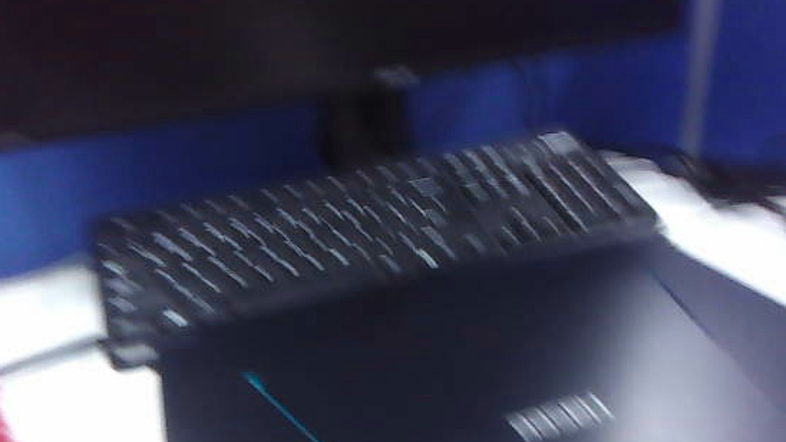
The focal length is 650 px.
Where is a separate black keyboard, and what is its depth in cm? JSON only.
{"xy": [192, 266], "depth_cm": 47.3}
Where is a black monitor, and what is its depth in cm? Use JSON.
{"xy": [49, 48], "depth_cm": 41.1}
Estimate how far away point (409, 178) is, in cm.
55.7
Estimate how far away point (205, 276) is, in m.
0.467
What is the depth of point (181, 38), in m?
0.440
